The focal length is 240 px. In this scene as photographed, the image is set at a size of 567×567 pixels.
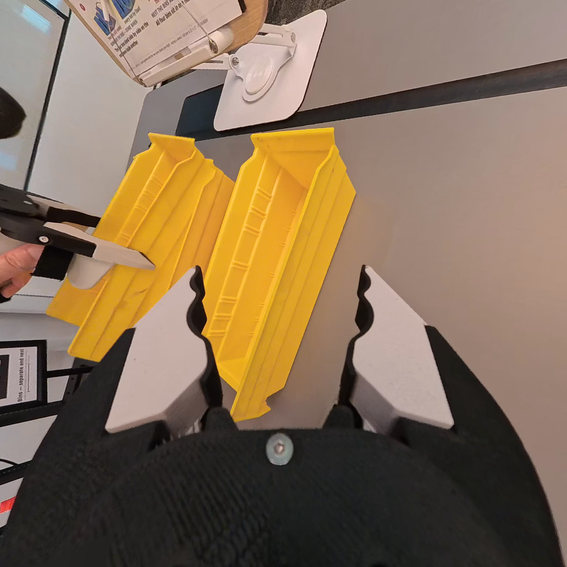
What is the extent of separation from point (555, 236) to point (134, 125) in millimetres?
3345

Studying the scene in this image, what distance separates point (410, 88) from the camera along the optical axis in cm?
26.9

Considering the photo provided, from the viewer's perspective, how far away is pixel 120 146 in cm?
245.6

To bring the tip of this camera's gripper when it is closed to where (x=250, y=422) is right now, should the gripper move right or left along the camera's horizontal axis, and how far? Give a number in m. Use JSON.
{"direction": "left", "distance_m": 0.045}

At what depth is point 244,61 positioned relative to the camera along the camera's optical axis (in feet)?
1.468

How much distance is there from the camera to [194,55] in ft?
0.928

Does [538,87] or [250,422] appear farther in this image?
[250,422]

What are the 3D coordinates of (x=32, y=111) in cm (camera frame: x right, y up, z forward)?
(-213.0, 146.3, 201.9)

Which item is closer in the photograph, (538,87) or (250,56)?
(538,87)

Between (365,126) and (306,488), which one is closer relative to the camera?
(306,488)

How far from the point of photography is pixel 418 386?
0.067m

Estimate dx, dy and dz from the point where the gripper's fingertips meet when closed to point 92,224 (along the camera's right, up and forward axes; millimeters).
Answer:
(-246, 63, 156)

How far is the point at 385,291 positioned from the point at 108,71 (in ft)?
11.187

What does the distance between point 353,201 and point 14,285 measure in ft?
1.227

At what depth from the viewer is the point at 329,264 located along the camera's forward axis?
0.298m

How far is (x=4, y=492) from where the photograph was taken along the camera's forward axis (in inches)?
74.12

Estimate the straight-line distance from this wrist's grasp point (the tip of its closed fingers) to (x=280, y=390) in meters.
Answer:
0.224

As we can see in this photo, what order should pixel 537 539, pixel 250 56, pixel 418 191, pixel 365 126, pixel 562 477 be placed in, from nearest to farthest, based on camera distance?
pixel 537 539 < pixel 562 477 < pixel 418 191 < pixel 365 126 < pixel 250 56

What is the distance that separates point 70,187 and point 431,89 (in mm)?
3058

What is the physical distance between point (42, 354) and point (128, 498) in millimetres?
1187

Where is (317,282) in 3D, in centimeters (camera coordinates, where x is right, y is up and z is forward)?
(4.1, 0.1, 28.5)

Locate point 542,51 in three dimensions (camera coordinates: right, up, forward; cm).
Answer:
(22.5, 20.2, 20.7)

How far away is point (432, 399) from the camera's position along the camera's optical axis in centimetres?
6.3

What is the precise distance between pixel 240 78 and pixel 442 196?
44.7 cm

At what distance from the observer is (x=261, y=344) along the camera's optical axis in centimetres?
22.7

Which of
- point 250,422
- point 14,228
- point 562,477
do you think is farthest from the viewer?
point 250,422

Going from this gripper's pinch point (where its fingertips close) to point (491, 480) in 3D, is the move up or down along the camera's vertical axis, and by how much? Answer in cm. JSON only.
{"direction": "down", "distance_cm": 5.4}
